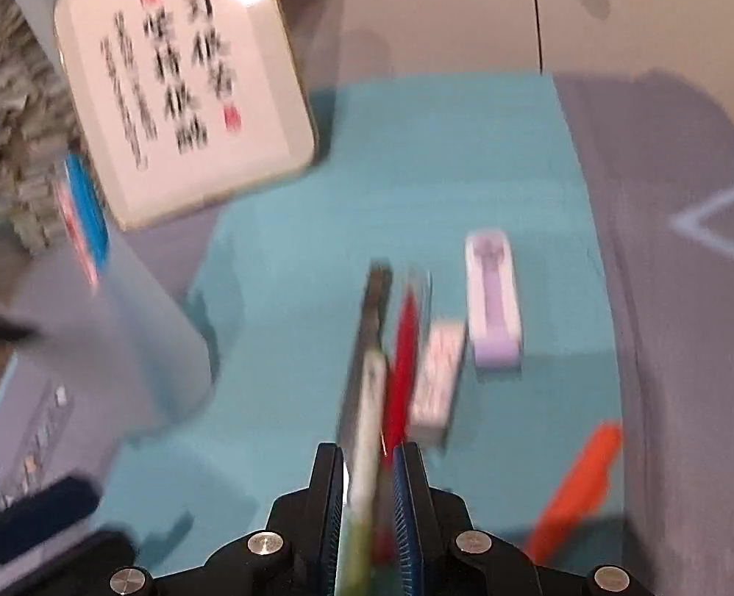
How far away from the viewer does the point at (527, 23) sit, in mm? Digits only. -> 471
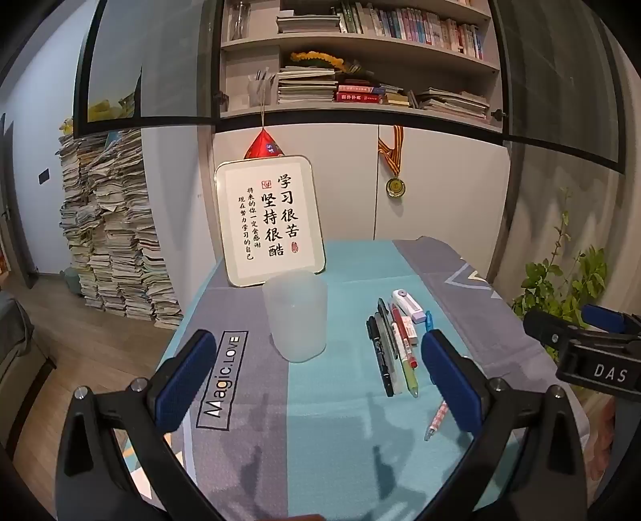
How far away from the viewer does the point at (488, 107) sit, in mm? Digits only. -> 660
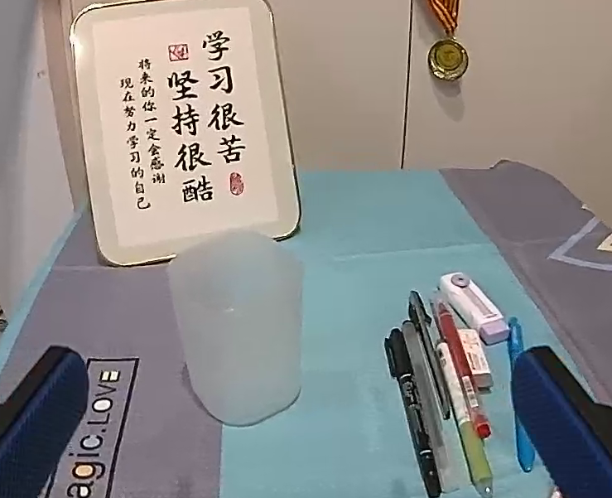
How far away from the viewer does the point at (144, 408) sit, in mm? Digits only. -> 305
